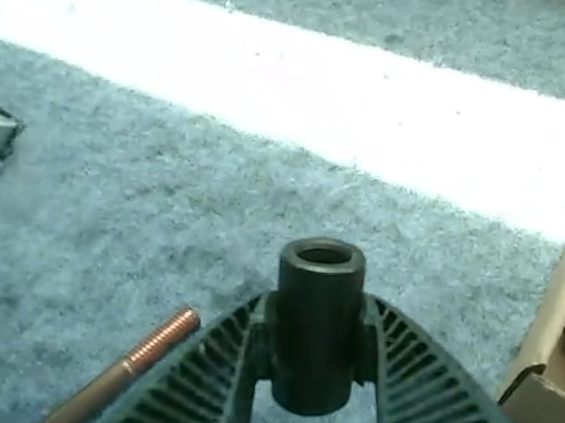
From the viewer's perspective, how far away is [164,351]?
0.669 feet

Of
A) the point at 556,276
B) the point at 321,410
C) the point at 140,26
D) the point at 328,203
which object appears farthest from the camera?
the point at 140,26

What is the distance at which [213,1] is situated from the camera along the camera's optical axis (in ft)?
1.094

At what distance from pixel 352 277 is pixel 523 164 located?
16.5 centimetres

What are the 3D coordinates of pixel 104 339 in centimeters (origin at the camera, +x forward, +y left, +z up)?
(21.4, 6.5, -4.7)

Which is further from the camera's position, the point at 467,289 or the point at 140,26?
the point at 140,26

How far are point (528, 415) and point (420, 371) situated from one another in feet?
0.294

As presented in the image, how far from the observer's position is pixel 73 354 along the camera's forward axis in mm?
211

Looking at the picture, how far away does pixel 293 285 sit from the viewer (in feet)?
0.384

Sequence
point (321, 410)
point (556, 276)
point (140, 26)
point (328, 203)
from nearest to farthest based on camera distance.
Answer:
point (321, 410)
point (556, 276)
point (328, 203)
point (140, 26)

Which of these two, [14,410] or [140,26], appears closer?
[14,410]

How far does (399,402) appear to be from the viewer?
0.092m

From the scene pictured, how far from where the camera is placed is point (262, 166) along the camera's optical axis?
25.6 cm

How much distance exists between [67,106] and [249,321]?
213 millimetres

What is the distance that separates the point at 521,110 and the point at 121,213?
0.639ft

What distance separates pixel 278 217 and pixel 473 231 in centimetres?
8.3

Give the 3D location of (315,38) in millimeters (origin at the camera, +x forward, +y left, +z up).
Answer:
(308, -19, 96)

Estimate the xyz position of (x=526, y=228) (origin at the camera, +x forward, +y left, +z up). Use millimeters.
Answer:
(226, -103, -7)

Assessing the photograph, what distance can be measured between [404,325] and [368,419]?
0.289 ft

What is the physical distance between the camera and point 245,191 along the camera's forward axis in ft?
0.815

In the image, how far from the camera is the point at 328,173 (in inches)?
9.87

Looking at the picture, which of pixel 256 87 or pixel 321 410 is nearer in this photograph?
pixel 321 410

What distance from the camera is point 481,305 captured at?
207mm
